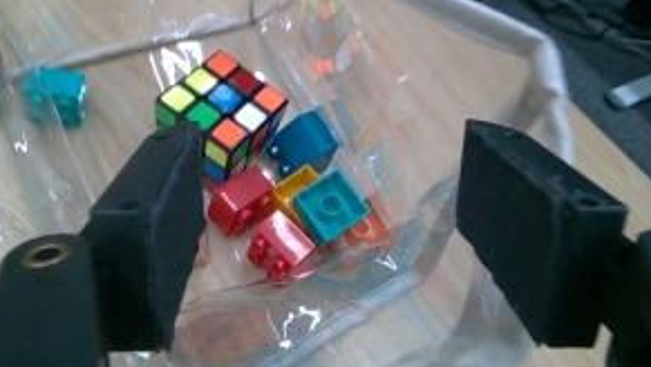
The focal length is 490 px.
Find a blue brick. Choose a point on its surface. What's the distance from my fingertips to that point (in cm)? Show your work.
Where the fingertips would meet: pixel (328, 149), depth: about 11.2 cm
Blue brick: pixel (332, 206), depth: about 27.9 cm
Ahead = object depth - fingertip depth = 27.9 - 11.2 = 16.7 cm
Right of the fingertips: about 1.5 cm
Down from the fingertips: about 4.3 cm
Distance = sqrt(ahead^2 + right^2 + down^2) = sqrt(16.7^2 + 1.5^2 + 4.3^2) = 17.3 cm
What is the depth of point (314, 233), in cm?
27.5
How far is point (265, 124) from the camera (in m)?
0.284
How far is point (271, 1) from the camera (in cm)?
41.4
